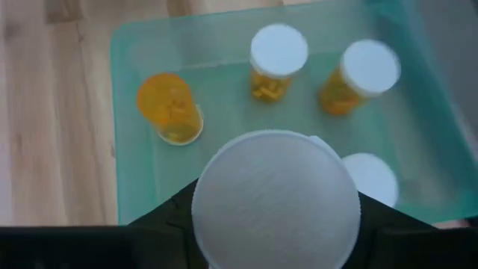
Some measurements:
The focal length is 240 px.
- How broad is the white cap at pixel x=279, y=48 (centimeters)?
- Best guess: 5 cm.
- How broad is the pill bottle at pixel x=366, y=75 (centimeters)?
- Best guess: 4 cm.
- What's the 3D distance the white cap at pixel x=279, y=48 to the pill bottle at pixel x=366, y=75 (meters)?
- About 0.08 m.
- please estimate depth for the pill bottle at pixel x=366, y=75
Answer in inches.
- Estimated at 8 in.
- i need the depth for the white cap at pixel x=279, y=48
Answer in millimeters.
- Roughly 200 mm.
